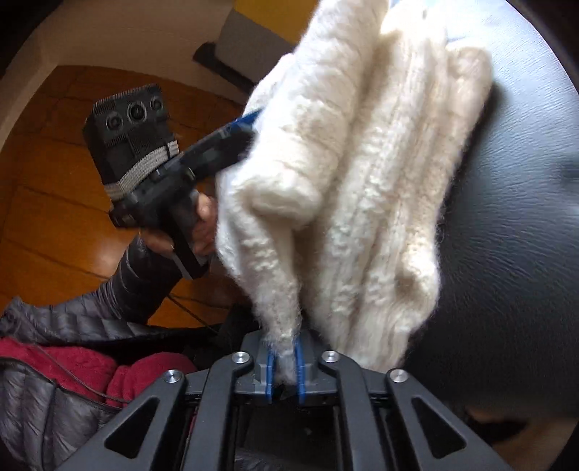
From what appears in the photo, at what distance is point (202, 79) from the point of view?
3.727 ft

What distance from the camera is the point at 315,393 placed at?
0.200 feet

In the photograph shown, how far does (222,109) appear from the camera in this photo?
1.303 metres

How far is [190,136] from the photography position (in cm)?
120.5

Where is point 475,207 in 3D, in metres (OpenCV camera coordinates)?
(0.113, -0.027, 0.095)

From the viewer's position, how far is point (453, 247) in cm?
10.6

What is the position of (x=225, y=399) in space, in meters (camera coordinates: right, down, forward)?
(-0.017, 0.042, 0.053)

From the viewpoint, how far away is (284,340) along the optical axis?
0.277 feet

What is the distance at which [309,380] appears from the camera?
0.066m

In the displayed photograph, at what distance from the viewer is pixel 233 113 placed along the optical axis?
1.347 meters

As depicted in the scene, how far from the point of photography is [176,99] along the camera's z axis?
1.139 meters

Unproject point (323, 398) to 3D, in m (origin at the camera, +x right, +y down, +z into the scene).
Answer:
(0.013, 0.047, 0.061)
